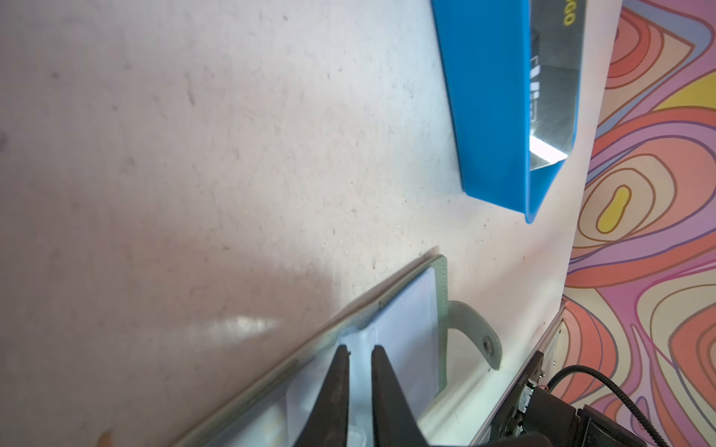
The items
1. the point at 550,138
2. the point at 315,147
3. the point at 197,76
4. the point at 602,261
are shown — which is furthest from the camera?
the point at 602,261

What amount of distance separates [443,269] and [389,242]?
53 mm

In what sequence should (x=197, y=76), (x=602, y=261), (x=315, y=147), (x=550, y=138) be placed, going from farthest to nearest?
(x=602, y=261) → (x=550, y=138) → (x=315, y=147) → (x=197, y=76)

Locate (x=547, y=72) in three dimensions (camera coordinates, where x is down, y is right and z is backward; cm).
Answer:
(-6.8, 9.2, -12.3)

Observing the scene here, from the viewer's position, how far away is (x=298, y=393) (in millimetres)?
95

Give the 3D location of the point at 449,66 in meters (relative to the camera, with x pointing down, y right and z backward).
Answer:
(-0.071, 0.044, -0.124)

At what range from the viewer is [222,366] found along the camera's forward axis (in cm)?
8.2

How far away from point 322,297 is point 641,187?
2.208 feet

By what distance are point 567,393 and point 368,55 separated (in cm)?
82.1

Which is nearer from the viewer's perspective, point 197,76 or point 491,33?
point 197,76

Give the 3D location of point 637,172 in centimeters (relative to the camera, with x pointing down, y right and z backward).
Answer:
(-8.6, 53.1, -47.8)

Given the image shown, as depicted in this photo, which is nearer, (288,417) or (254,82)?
(254,82)

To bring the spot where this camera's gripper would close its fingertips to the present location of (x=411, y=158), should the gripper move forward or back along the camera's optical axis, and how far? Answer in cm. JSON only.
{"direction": "forward", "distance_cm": 2.9}

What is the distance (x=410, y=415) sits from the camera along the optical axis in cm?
6.3

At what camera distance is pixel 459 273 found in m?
0.18

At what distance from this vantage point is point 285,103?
0.256 ft

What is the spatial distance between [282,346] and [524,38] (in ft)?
0.47

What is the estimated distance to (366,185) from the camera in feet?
0.35

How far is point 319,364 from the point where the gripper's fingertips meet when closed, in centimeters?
1.8

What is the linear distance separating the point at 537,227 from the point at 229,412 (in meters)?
0.35

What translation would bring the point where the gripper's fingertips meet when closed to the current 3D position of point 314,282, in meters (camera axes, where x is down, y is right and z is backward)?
(-0.028, -0.018, -0.005)

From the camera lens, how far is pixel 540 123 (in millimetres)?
135

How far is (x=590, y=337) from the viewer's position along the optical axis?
0.56m

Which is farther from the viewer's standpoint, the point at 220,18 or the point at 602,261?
the point at 602,261

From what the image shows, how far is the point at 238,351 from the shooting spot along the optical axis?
0.277 ft

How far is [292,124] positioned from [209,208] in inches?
1.35

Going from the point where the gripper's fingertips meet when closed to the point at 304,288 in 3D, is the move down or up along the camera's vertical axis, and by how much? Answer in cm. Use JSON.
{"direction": "up", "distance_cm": 2.6}
